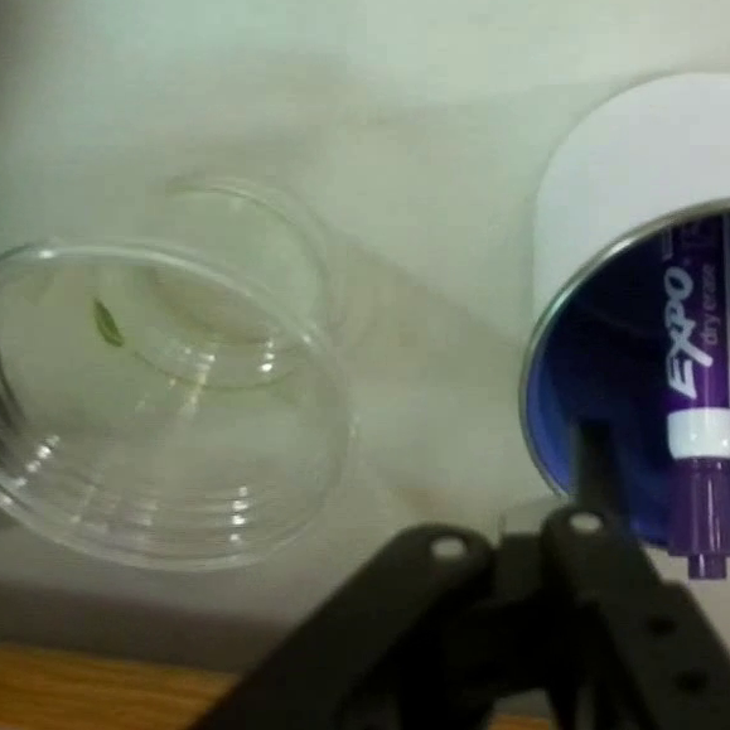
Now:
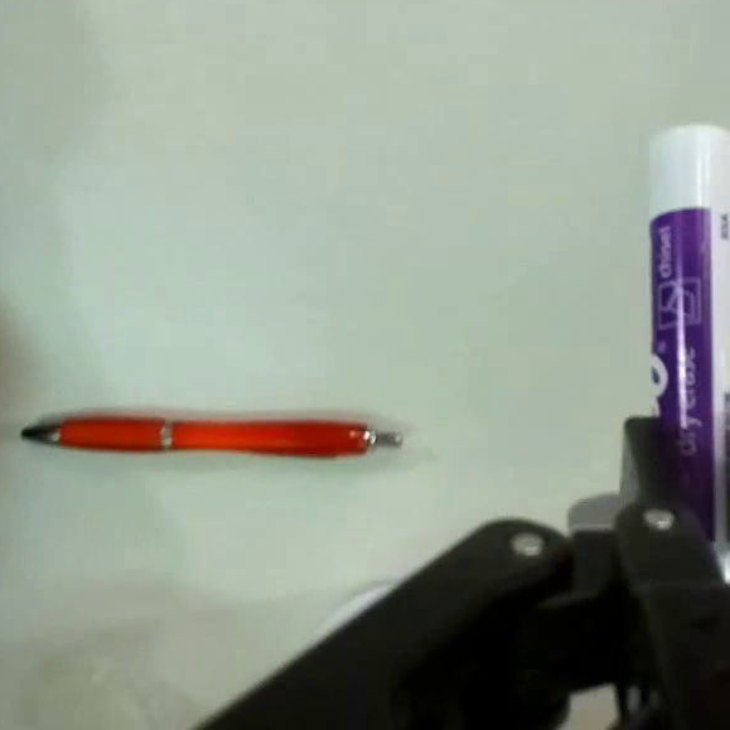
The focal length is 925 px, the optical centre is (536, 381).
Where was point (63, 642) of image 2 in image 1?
[186, 155]
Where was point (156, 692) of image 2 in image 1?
[319, 237]
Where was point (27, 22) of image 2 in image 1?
out of view
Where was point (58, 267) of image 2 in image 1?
out of view
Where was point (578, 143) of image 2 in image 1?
out of view
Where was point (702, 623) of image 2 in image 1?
on the gripper
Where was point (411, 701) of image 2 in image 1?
on the gripper
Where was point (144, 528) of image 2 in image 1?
out of view
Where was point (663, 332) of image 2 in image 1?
moved
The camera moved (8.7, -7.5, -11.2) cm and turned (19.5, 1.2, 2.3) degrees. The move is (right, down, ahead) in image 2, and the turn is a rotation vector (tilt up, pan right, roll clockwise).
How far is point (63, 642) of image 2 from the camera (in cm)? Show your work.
Same point in image 1: (186, 155)
Lens distortion: small
Corrected for the turn = (186, 155) rotated by (-19.5, -1.2, -2.3) degrees = (169, 488)
Disparity in y = 488 - 642 = -154 px
Pixels from centre = 488 - 381 = 107 px
Depth = (focal length * move down - pixels from centre * move ahead) / disparity = (925 * (-7.5) - 107 * (-11.2)) / (-154) = (-6937.5 - (-1198.4)) / (-154) = -5739.1 / (-154) = 37.3 cm
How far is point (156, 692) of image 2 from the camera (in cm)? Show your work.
Same point in image 1: (319, 237)
Lens distortion: small
Corrected for the turn = (319, 237) rotated by (-19.5, -1.2, -2.3) degrees = (297, 564)
Disparity in x = 297 - 156 = 141 px
Pixels from centre = 297 - 536 = -239 px
Depth = (focal length * move right - pixels from centre * move ahead) / disparity = (925 * 8.7 - (-239) * (-11.2)) / 141 = (8047.5 - 2676.8) / 141 = 5370.7 / 141 = 38.1 cm
